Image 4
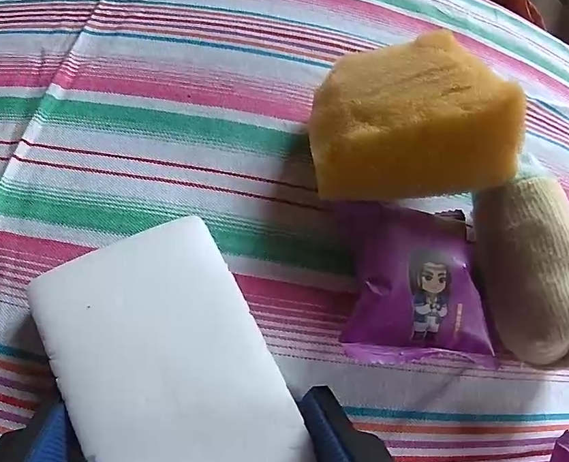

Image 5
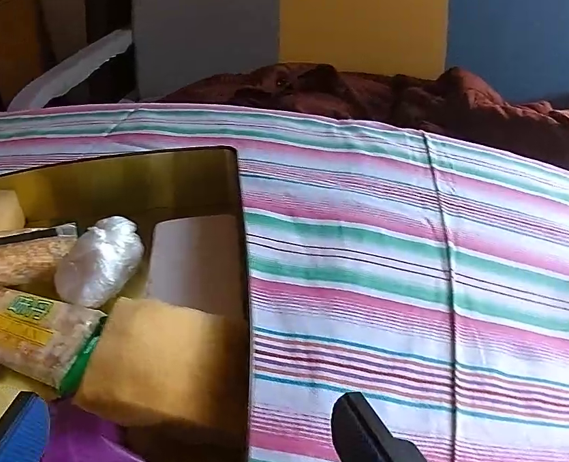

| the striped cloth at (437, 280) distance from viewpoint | 281 mm |
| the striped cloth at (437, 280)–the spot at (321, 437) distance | 144 mm |
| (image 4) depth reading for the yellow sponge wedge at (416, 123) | 117 mm |
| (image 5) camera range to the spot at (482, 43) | 811 mm |
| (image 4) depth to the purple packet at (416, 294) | 115 mm |
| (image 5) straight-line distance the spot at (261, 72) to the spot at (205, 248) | 514 mm |
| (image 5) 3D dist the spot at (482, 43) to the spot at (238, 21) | 564 mm |
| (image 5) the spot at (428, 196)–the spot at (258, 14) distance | 720 mm |
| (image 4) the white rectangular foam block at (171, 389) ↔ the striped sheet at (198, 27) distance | 165 mm |
